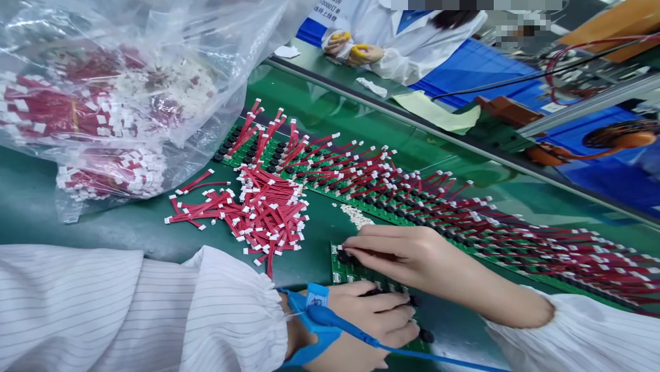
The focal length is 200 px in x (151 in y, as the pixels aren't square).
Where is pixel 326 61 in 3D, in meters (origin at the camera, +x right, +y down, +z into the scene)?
(-0.014, -0.590, 0.777)

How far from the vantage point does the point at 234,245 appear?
18.4cm

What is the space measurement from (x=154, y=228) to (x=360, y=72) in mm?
970

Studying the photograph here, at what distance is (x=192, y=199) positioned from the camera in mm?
177

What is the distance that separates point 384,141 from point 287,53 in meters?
0.71

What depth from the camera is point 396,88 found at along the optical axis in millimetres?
966

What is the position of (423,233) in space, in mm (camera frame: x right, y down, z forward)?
(67, 50, 211)

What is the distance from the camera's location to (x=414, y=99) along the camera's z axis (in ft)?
2.81

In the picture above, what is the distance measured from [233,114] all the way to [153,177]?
0.486 feet

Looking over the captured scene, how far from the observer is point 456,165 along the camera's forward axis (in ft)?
3.05

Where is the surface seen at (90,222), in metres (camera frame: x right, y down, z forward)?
(-0.204, 0.047, 0.111)

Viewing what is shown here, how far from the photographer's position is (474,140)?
2.701 ft

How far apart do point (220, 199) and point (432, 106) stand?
0.88 metres

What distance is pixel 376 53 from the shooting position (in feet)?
2.61

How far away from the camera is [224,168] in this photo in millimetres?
225

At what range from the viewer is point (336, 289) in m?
0.21
